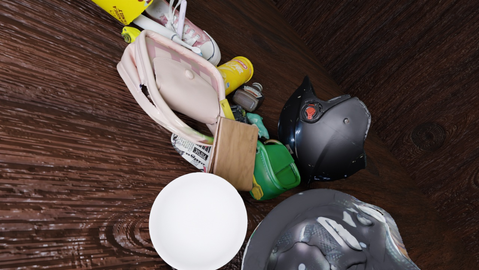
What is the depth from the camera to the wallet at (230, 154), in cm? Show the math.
Opposite edges: (249, 124), (237, 190)
Actual size across the view: about 10.9 cm
Apparent size = sqrt((249 - 237)^2 + (190 - 124)^2) = 67 px
Focal length: about 340 px
Depth = focal length * actual size / apparent size = 340 * 10.9 / 67 = 55.3 cm
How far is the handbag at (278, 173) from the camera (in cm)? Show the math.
Opposite edges: (271, 139), (271, 199)
Actual size across the view: about 11.9 cm
Apparent size = 199 - 139 = 60 px
Depth = focal length * actual size / apparent size = 340 * 11.9 / 60 = 67.4 cm
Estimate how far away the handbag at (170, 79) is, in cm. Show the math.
Opposite edges: (121, 59), (224, 115)
Actual size across the view: about 20.5 cm
Apparent size = sqrt((224 - 121)^2 + (115 - 59)^2) = 117 px
Depth = focal length * actual size / apparent size = 340 * 20.5 / 117 = 59.6 cm
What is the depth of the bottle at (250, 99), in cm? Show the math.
Opposite edges: (232, 97), (264, 97)
Actual size across the view: about 9.0 cm
Apparent size = 264 - 232 = 32 px
Depth = focal length * actual size / apparent size = 340 * 9.0 / 32 = 95.6 cm
